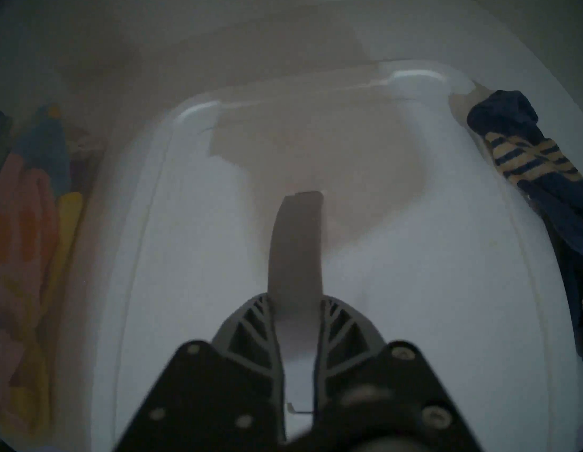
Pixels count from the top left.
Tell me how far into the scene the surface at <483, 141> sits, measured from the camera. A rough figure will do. 17 centimeters
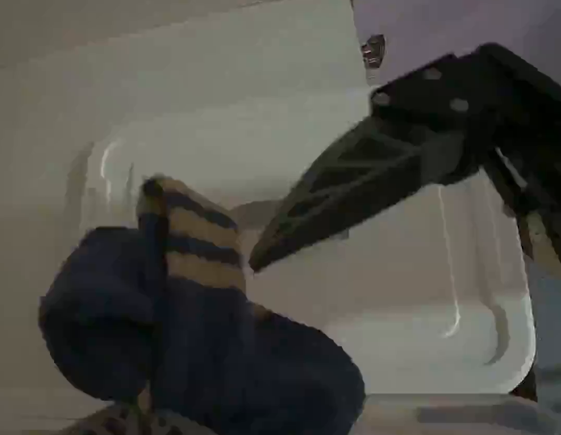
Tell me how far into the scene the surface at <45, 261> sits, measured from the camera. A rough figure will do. 51 centimeters
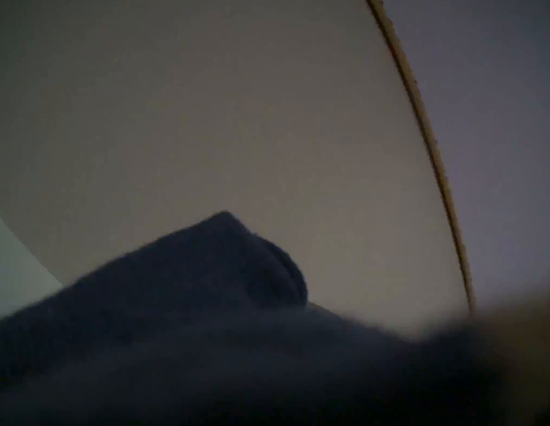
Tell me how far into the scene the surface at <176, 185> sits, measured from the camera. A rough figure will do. 22 centimeters
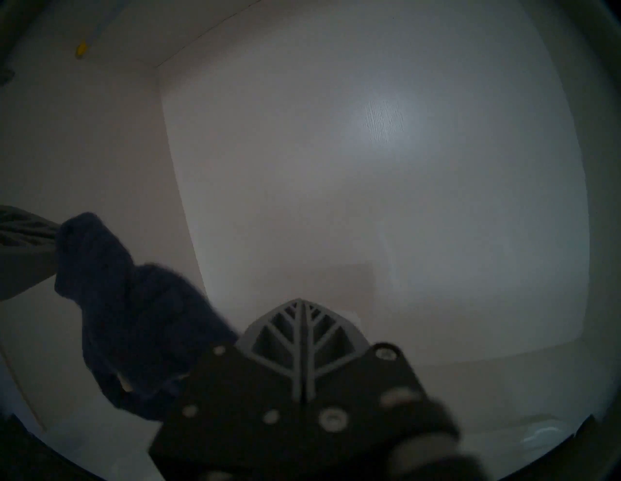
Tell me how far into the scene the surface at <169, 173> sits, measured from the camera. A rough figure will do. 64 centimeters
